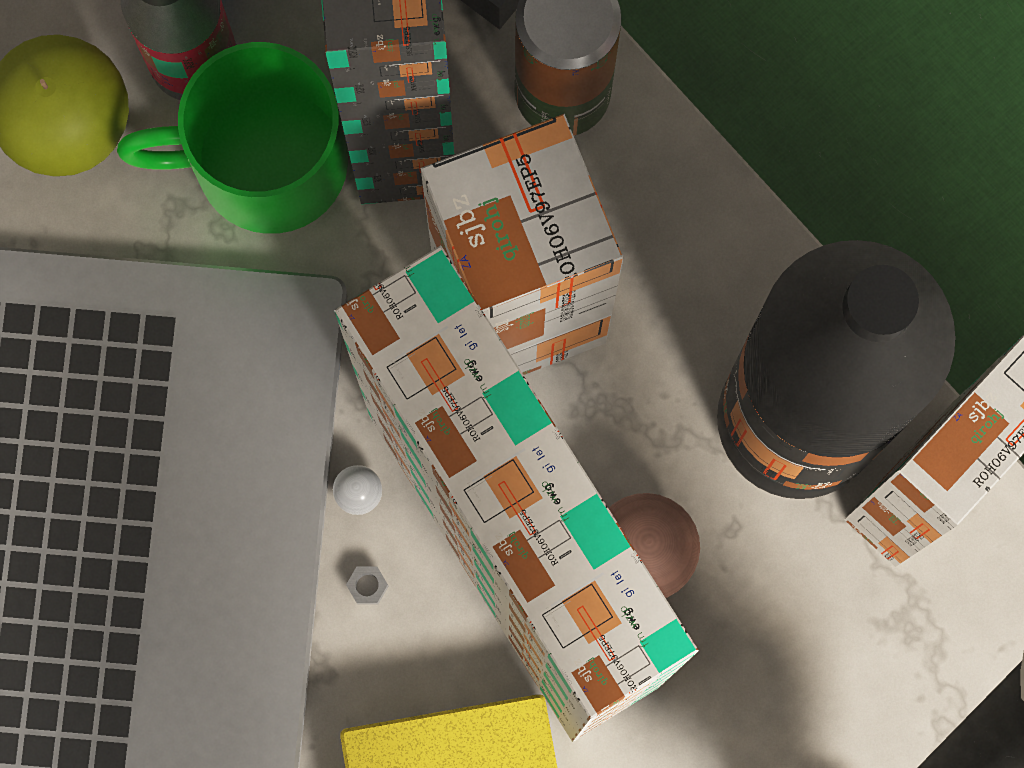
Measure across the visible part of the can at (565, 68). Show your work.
Real size ≈ 5.2 cm
Edges: (515, 68), (614, 68)
Size in the image = 614 - 515 = 99 px
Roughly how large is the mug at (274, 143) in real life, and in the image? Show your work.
Real size ≈ 10.2 cm
Edges: (184, 91), (343, 182)
Size in the image = √((343 - 184)² + (182 - 91)²) = 183 px
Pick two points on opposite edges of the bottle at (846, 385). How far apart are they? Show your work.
Real size ≈ 8.6 cm
Edges: (765, 303), (896, 435)
Size in the image = √((896 - 765)² + (435 - 303)²) = 186 px
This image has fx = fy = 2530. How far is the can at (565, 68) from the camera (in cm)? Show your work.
Depth = focal length · real size / size in the image = 2530 · 5.2 / 99 = 132.9 cm
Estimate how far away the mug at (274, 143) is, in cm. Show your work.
Depth = focal length · real size / size in the image = 2530 · 10.2 / 183 = 141.0 cm
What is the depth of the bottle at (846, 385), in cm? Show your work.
Depth = focal length · real size / size in the image = 2530 · 8.6 / 186 = 117.0 cm
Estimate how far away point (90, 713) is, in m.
1.324
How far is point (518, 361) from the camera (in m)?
1.321
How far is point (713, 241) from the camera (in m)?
1.381
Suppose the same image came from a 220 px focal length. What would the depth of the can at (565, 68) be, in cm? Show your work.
Depth = focal length · real size / size in the image = 220 · 5.2 / 99 = 11.6 cm
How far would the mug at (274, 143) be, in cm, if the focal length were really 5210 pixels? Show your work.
Depth = focal length · real size / size in the image = 5210 · 10.2 / 183 = 290.4 cm
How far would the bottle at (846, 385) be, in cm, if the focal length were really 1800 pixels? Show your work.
Depth = focal length · real size / size in the image = 1800 · 8.6 / 186 = 83.2 cm
